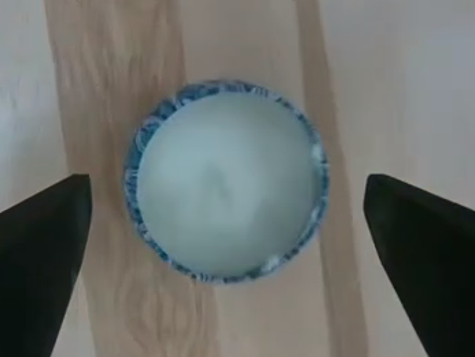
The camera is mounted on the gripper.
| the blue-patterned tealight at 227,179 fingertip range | 2.3 centimetres |
